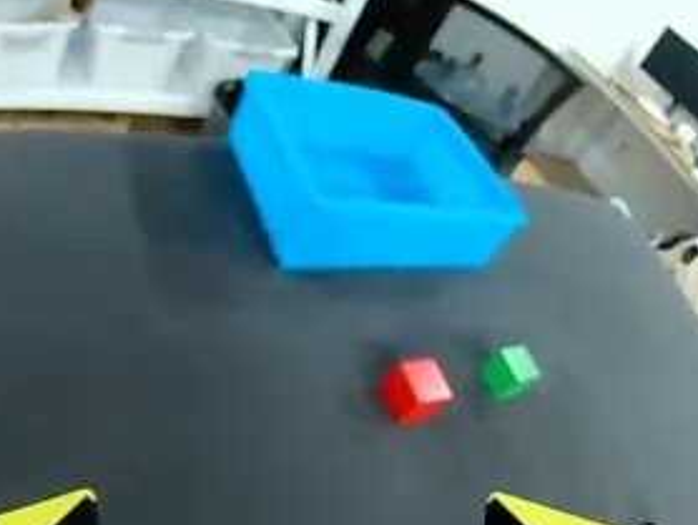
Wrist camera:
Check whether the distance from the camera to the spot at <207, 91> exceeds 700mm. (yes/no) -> Yes.
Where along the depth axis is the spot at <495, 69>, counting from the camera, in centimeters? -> 119.0cm.
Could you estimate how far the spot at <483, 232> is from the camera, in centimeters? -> 44.4cm.
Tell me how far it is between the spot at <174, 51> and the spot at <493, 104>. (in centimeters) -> 88.6cm.
